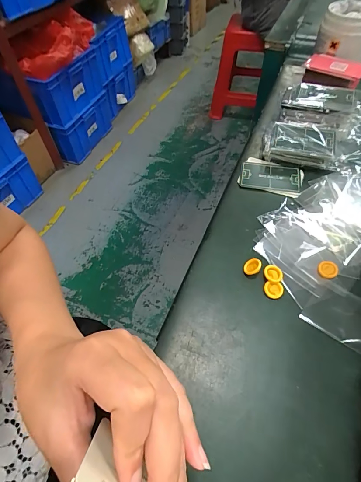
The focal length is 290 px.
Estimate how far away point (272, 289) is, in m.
0.307
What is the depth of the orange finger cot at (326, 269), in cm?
32.3
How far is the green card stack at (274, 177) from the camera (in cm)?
41.9
